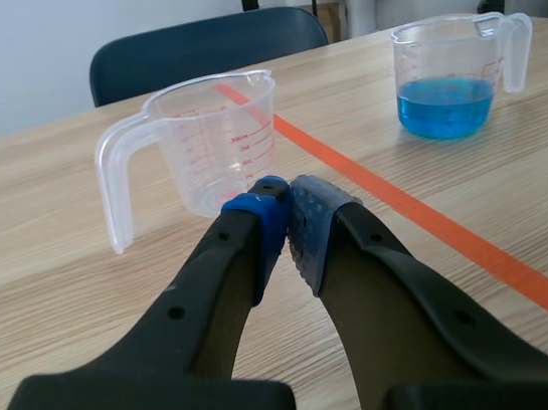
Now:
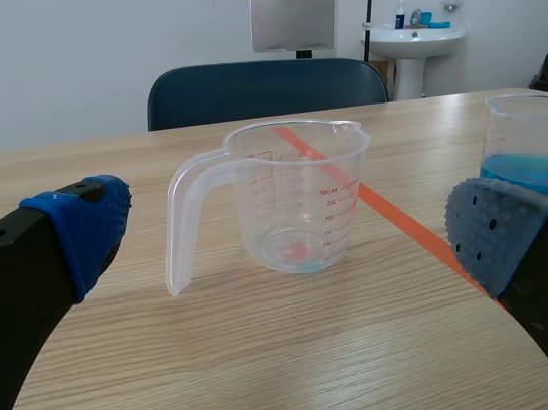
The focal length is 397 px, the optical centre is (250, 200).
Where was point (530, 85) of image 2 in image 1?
[477, 8]
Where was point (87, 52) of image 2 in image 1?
[25, 36]
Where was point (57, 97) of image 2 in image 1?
[3, 88]
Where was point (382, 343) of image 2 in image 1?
hidden
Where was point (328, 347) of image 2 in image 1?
hidden
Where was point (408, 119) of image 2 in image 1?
[345, 59]
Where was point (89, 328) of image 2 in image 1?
[47, 294]
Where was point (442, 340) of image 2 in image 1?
hidden
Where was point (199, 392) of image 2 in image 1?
hidden
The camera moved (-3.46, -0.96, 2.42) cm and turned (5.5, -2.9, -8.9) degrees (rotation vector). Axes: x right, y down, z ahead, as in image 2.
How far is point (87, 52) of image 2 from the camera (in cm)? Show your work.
Match in image 1: (25, 36)
Lens distortion: small
With the camera's turn undone = (25, 36) rotated by (-5.5, 2.9, 8.9) degrees = (82, 53)
Shift in x = 82 − 87 = -5 px, too small to triangulate
Depth ≈ 144.5 cm
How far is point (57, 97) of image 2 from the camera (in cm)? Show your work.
Match in image 1: (3, 88)
Lens distortion: small
With the camera's turn undone = (3, 88) rotated by (-5.5, 2.9, 8.9) degrees = (52, 97)
Shift in x = 52 − 57 = -5 px, too small to triangulate
Depth ≈ 146.7 cm
